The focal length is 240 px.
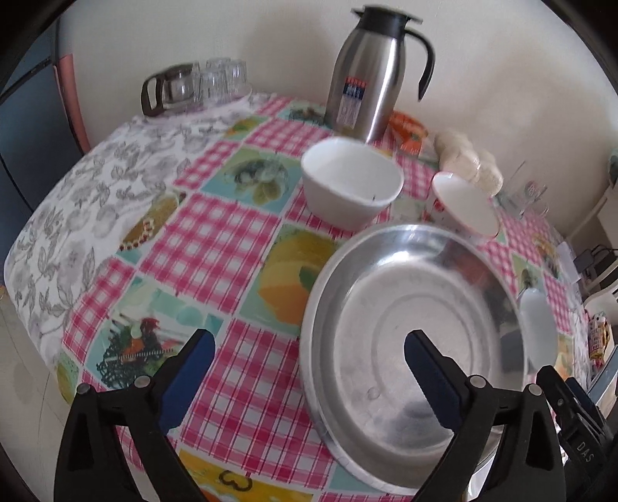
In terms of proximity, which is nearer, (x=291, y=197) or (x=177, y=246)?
(x=177, y=246)

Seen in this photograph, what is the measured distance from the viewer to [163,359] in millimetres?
167

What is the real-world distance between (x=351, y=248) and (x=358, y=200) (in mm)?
60

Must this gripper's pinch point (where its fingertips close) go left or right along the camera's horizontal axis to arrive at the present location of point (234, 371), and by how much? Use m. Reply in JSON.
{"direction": "left", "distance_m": 0.061}

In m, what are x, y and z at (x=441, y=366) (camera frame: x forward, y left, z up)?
(0.075, -0.051, -0.039)

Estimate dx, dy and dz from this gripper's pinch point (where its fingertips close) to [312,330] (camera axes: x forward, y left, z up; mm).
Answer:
(13, -3, -5)

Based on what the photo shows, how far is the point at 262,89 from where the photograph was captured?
488mm

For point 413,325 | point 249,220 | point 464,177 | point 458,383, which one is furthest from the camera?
point 464,177

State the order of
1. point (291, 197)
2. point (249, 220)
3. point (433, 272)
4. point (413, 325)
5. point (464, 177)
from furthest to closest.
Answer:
1. point (464, 177)
2. point (291, 197)
3. point (249, 220)
4. point (433, 272)
5. point (413, 325)

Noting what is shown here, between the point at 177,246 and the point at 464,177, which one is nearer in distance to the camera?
the point at 177,246

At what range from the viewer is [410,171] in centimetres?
36.0

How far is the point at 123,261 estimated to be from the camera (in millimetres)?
208

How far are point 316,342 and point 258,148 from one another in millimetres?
309

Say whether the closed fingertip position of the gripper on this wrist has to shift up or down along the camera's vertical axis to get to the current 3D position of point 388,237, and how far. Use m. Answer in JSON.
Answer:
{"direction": "up", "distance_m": 0.059}

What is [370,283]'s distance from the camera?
20.0 centimetres

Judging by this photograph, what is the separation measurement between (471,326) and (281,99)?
0.572 metres

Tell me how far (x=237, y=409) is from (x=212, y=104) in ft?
1.741

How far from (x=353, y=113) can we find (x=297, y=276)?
31.6 centimetres

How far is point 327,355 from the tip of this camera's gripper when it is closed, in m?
0.043

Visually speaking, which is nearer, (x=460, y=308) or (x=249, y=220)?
(x=460, y=308)

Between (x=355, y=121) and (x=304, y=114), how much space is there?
0.402ft

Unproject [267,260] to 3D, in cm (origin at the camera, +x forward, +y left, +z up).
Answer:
(23.6, 4.1, 0.6)

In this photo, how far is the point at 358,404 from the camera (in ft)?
0.488

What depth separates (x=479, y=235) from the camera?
8.59 inches

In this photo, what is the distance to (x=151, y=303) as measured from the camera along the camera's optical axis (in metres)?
0.192

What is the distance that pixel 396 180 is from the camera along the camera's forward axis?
247 millimetres

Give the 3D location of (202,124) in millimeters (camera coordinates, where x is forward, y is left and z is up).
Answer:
(369, 206, 275)
